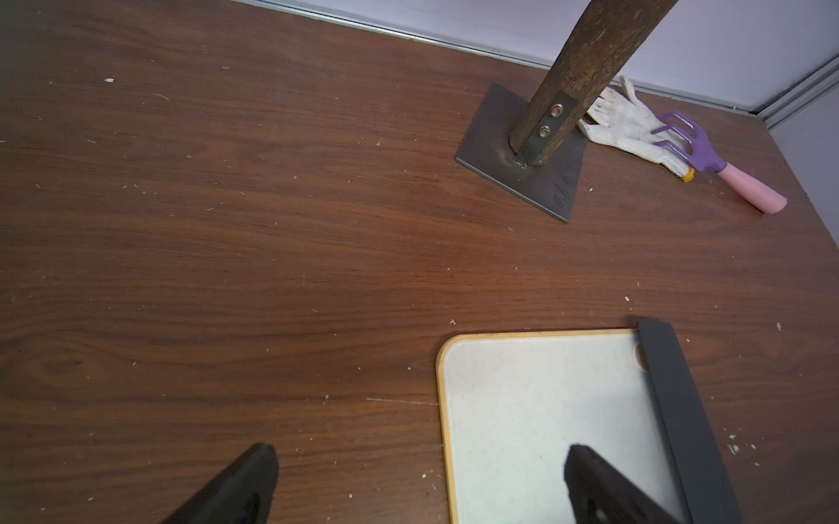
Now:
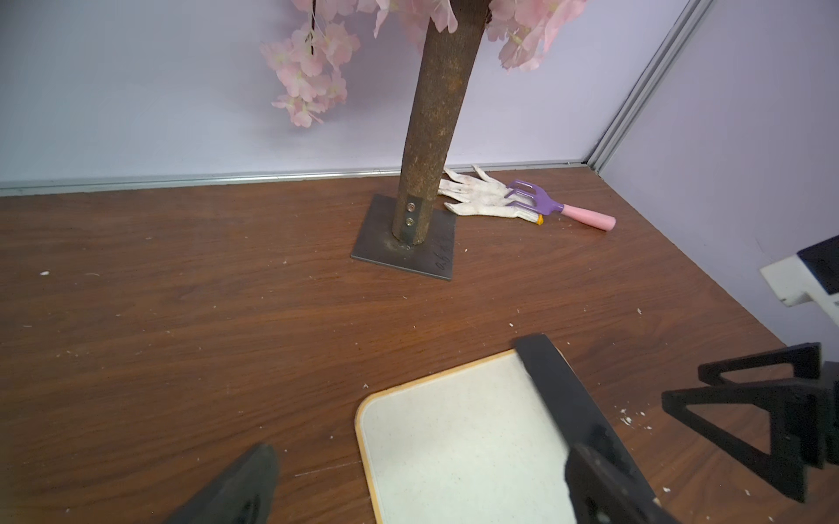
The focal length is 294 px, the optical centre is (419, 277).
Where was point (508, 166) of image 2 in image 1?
[661, 91]
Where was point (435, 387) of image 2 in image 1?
[530, 346]
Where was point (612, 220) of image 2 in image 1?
[782, 202]
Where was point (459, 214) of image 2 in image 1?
[592, 139]
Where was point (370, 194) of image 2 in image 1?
[487, 81]
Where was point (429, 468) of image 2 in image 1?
[511, 434]
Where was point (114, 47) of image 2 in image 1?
out of view
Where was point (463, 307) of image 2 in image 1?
[575, 261]
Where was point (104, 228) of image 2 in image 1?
[173, 40]
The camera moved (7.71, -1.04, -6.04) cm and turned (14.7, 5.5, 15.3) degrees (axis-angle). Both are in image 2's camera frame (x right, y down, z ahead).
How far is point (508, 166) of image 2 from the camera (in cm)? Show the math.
Match in image 1: (661, 91)
Lens distortion: small, but non-square pixels can throw off triangulation
Depth by eye ~ 64.1 cm
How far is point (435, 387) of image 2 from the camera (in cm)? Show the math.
Match in image 1: (530, 346)
Lens distortion: small
Without the rotation = (530, 346) rotated by (-14.7, -5.5, -15.3) degrees = (532, 396)
Parallax in x = 532 - 435 = 97 px
Pixels from centre = 532 - 419 = 113 px
Depth = (focal length * move right - pixels from centre * move ahead) / parallax = (294 * 7.71 - 113 * (-6.04)) / 97 = (2266.74 - (-682.52)) / 97 = 2949.26 / 97 = 30.4 cm
